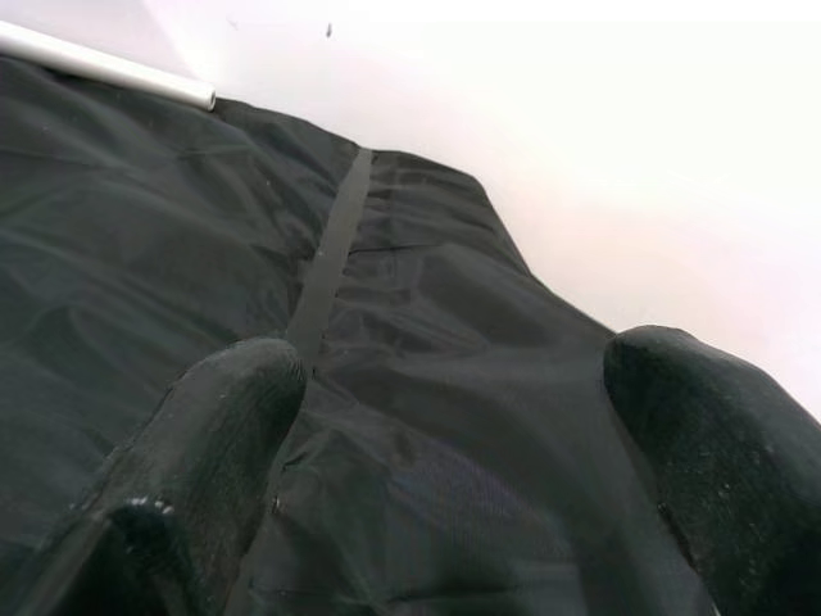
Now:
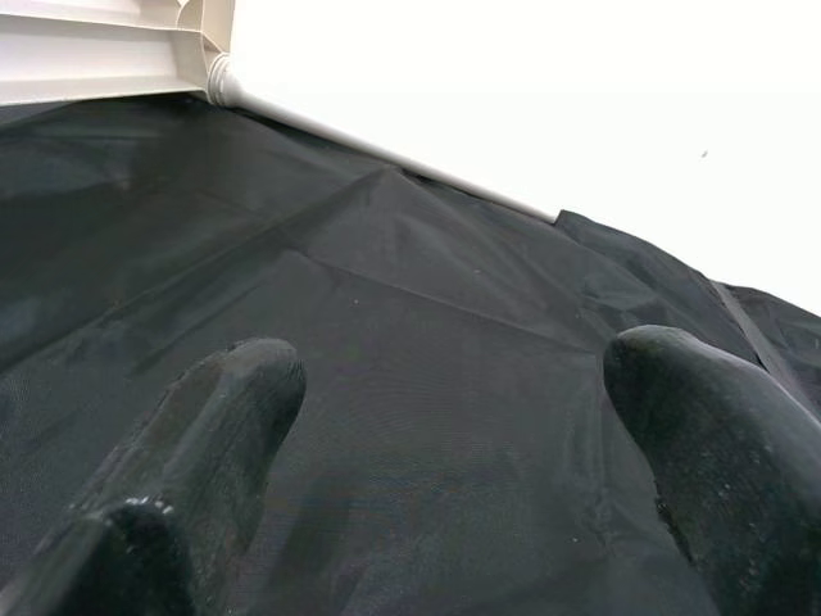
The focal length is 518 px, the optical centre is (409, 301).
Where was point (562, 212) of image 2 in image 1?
[219, 98]
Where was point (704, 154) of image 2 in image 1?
[327, 34]
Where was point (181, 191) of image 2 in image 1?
out of view
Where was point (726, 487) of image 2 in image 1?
on the gripper
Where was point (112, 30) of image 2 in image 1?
out of view
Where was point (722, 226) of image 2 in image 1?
[358, 99]
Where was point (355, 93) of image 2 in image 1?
out of view
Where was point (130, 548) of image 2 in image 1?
on the gripper
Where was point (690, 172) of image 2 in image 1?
[320, 52]
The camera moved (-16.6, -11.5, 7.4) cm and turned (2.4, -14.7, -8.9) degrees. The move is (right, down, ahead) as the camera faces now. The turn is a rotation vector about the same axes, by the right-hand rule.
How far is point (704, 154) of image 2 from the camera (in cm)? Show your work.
In image 1: (327, 34)
Lens distortion: small
With the camera's turn undone = (327, 34) rotated by (-2.4, 14.7, 8.9) degrees = (500, 61)
Parallax in x = 500 - 704 = -204 px
Pixels from centre = 500 - 409 = 91 px
Depth = (focal length * move right - pixels from centre * move ahead) / parallax = (518 * (-16.6) - 91 * 7.4) / (-204) = (-8598.8 - 673.4) / (-204) = -9272.2 / (-204) = 45.5 cm
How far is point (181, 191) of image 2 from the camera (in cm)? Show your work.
In image 1: out of view, so can't triangulate
Estimated depth: about 31.4 cm
